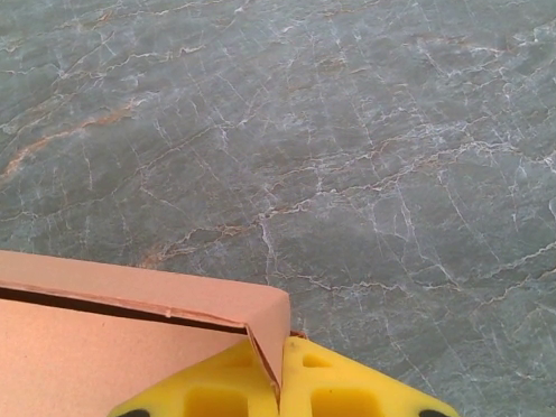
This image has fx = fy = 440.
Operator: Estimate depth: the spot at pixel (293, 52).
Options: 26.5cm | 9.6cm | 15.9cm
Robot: 26.5cm
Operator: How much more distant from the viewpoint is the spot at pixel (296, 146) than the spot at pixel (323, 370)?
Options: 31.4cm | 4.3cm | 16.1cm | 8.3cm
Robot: 16.1cm
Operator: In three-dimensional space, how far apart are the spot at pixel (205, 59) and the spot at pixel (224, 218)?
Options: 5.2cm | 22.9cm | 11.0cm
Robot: 11.0cm
